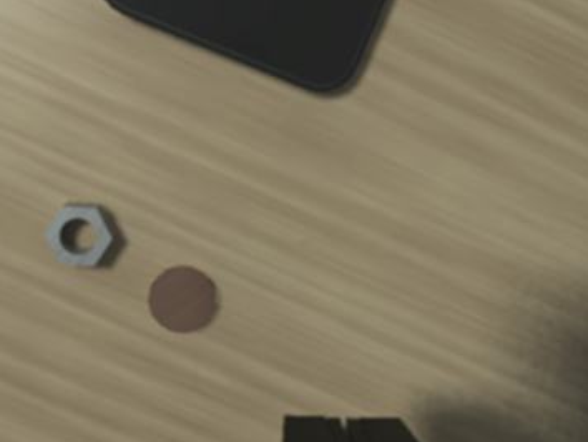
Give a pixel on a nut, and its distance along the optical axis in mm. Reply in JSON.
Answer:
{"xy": [70, 250], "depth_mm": 211}

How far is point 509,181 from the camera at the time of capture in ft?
0.736

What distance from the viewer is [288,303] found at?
226 millimetres

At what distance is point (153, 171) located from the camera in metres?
0.214

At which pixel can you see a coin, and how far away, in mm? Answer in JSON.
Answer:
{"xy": [183, 299], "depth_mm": 220}

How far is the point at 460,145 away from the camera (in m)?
0.221

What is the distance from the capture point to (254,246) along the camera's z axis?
0.726 ft

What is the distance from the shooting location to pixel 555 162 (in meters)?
0.225

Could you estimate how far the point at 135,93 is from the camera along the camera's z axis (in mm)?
210

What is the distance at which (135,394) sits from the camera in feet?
0.744

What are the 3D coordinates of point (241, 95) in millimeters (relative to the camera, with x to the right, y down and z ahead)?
(-15, -35, 212)

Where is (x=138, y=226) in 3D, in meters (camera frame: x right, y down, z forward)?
(-0.044, 0.002, 0.217)
